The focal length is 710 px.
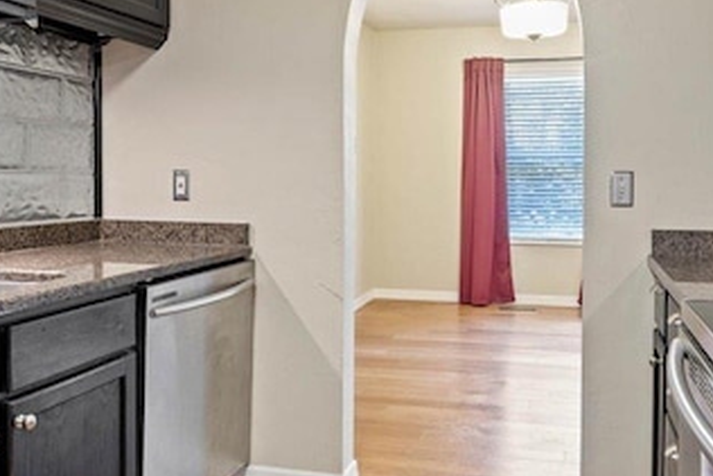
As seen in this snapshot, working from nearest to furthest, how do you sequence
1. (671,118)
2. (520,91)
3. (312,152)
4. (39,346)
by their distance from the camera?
(39,346) < (671,118) < (312,152) < (520,91)

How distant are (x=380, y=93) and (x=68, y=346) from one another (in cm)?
489

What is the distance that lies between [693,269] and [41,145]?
7.26 feet

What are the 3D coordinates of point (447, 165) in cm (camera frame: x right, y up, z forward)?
(82, 65, 620)

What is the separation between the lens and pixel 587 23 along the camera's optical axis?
2.24 meters

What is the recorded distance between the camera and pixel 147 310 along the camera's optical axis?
2093mm

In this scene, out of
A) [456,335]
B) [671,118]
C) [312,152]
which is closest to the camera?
[671,118]

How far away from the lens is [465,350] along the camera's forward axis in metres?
4.58

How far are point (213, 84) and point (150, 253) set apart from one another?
2.26 ft

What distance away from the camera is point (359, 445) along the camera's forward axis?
3062 mm

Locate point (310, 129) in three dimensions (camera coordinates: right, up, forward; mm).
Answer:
(-161, 398, 2591)

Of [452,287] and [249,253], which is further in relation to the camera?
[452,287]

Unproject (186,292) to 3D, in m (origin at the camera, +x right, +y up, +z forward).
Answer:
(-0.51, -0.16, 2.27)

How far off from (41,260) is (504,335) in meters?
3.40

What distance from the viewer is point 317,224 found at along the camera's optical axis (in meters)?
2.61

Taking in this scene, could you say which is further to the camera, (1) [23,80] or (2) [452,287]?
(2) [452,287]

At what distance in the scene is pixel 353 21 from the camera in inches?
100

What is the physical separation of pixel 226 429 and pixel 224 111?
1.14 m

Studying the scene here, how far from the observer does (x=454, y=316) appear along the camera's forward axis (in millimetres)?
5608

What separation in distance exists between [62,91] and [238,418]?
4.43 feet

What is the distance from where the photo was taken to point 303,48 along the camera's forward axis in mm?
2572

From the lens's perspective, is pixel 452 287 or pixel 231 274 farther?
pixel 452 287

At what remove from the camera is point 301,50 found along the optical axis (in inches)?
101
